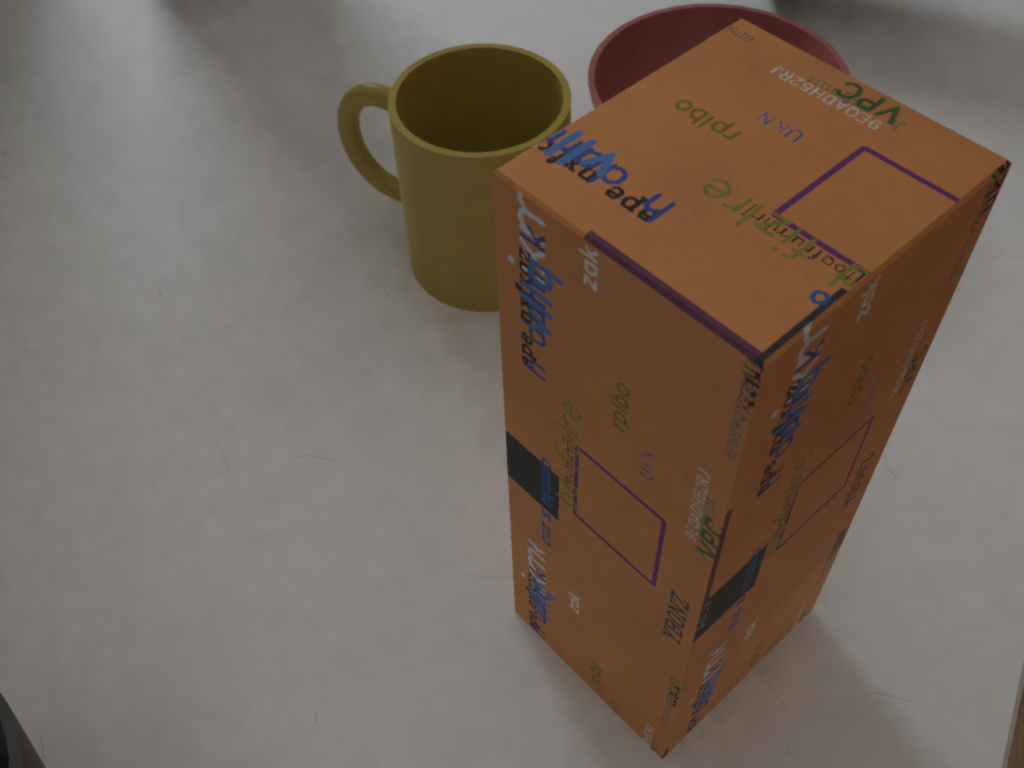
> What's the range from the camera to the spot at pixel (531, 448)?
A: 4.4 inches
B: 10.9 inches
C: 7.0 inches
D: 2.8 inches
B
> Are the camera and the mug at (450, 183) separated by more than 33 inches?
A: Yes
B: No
B
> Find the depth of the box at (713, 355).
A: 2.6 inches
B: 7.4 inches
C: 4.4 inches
B
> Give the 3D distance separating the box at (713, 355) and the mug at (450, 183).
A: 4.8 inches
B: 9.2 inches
B
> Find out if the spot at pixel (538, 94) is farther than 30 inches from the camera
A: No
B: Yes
A
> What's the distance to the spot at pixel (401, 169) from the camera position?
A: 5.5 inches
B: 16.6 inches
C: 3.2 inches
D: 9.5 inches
B
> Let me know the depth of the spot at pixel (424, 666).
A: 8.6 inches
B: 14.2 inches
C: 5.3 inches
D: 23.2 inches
B
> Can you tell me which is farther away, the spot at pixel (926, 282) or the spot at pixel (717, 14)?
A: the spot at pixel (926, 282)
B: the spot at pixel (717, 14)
B
